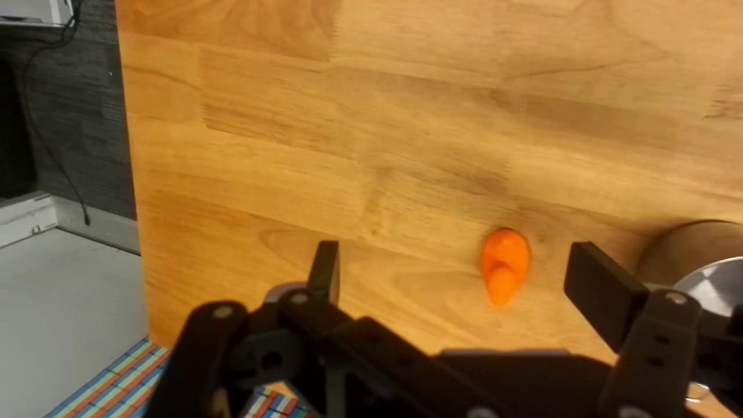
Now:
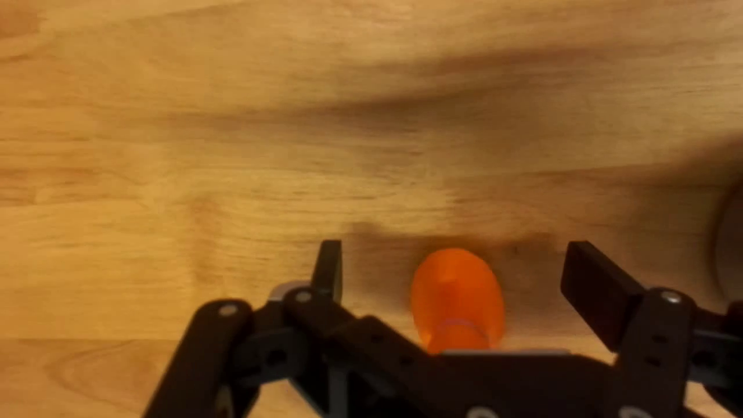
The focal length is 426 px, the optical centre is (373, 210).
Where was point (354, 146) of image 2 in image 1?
[477, 165]
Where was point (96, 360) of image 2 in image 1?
[291, 236]
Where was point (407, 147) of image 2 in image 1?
[504, 173]
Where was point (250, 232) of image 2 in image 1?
[405, 192]
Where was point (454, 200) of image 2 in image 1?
[520, 206]
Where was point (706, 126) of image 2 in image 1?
[656, 205]
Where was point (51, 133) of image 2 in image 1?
[314, 113]
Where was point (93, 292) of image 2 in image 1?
[304, 200]
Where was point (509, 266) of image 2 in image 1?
[538, 247]
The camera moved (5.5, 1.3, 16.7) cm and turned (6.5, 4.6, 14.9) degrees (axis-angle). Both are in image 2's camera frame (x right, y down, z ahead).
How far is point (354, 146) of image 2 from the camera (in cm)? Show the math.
In image 1: (477, 165)
Lens distortion: small
Corrected for the turn = (477, 165) rotated by (-6.5, -4.6, -14.9) degrees = (433, 193)
Disparity in x = 433 − 354 = 79 px
Pixels from centre = 433 − 373 = 60 px
Depth = (focal length × move right − pixels from centre × move ahead) / disparity = (426 × 5.5 − 60 × 16.7) / 79 = (2343 − 1002) / 79 = 1341 / 79 = 17.0 cm
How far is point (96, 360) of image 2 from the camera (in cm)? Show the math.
In image 1: (291, 236)
Lens distortion: small
Corrected for the turn = (291, 236) rotated by (-6.5, -4.6, -14.9) degrees = (270, 311)
Disparity in x = 270 − 96 = 174 px
Pixels from centre = 270 − 373 = -103 px
Depth = (focal length × move right − pixels from centre × move ahead) / disparity = (426 × 5.5 − (-103) × 16.7) / 174 = (2343 − (-1720.1)) / 174 = 4063.1 / 174 = 23.4 cm
